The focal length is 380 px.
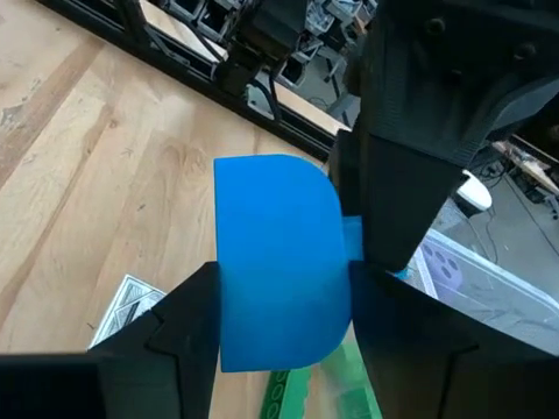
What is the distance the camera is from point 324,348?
102 millimetres

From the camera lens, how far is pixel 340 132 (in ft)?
0.57

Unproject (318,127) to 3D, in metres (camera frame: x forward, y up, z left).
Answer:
(0.671, 0.145, -0.067)

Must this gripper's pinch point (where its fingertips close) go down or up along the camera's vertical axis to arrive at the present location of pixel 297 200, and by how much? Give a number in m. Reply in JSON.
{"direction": "up", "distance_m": 0.021}

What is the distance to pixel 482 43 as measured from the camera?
0.379 feet

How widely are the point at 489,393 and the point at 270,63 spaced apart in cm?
53.7

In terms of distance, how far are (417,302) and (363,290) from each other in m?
0.01

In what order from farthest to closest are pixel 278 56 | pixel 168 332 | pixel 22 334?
pixel 278 56 > pixel 22 334 > pixel 168 332

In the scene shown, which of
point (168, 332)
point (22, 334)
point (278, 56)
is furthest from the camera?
point (278, 56)

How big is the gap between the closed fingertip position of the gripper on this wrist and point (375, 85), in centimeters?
6.5

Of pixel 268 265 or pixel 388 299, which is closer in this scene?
pixel 388 299

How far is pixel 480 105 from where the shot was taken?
0.385 ft

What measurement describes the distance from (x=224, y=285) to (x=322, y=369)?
0.31 meters

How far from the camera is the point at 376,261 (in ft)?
0.36

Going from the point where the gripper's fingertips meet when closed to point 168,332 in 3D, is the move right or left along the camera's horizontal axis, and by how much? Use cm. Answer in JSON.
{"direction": "left", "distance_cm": 2.0}

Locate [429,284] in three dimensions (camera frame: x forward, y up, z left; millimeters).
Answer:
(281, -54, -108)

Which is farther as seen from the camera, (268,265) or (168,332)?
(268,265)

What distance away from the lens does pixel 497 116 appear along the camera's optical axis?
0.12 m

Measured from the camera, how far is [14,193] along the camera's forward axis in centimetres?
27.9

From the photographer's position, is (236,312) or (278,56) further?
(278,56)

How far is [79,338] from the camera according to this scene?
24.8cm

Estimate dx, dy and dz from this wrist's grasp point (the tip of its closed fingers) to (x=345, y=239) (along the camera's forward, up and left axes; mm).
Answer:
(2, 10, -18)

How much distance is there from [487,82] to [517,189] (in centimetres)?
541.7

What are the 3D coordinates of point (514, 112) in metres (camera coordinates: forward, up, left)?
(0.125, 0.031, -0.074)

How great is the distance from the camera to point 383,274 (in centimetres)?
9.6

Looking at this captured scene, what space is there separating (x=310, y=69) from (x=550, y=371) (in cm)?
378.2
